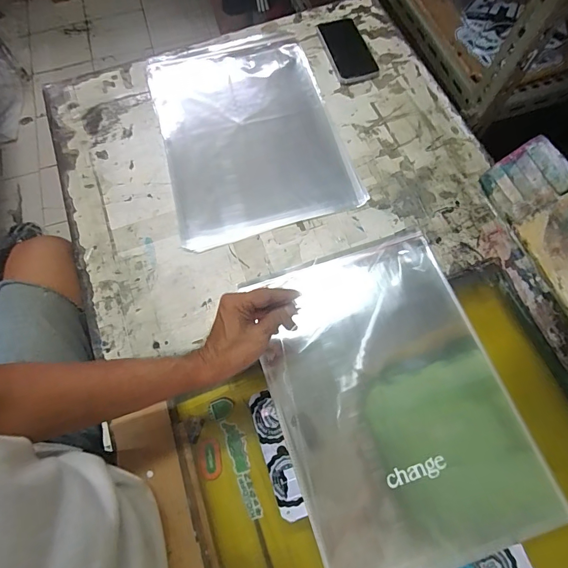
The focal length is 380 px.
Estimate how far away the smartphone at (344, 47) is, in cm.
73.7
